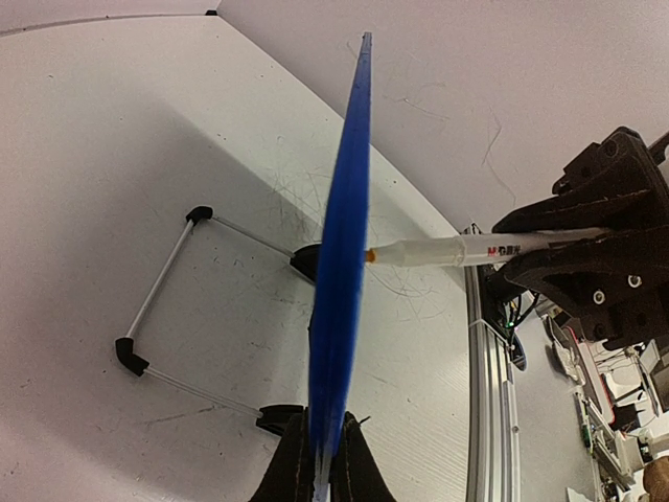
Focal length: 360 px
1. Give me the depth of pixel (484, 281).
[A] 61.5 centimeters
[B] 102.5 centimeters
A
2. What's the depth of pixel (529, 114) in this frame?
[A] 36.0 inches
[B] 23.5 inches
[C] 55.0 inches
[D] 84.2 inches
B
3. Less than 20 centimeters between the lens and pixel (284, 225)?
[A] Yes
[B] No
B
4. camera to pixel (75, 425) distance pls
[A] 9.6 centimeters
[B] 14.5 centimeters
B
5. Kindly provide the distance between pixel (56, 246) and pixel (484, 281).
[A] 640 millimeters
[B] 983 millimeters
A
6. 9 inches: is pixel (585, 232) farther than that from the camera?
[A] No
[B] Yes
A
